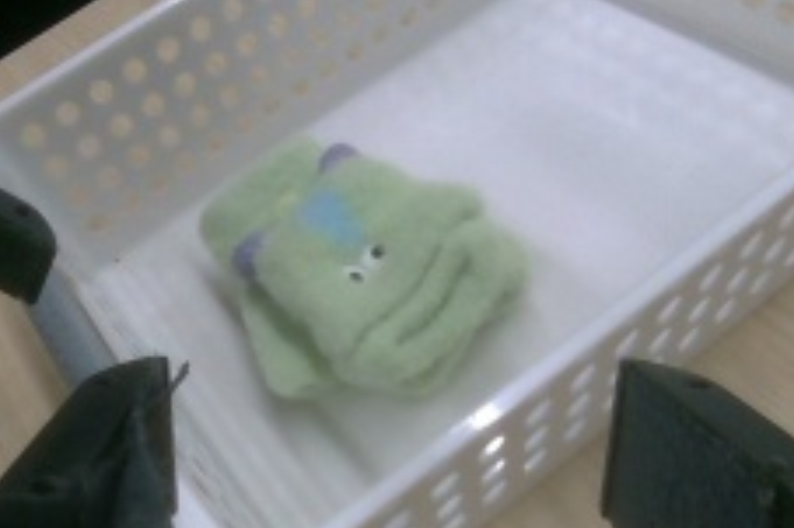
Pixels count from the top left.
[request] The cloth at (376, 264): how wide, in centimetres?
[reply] 8.5 cm
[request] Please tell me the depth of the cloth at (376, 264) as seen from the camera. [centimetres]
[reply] 24.3 cm
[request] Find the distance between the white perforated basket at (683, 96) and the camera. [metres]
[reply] 0.300 m
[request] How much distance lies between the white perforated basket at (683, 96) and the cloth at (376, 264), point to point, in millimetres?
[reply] 157 mm
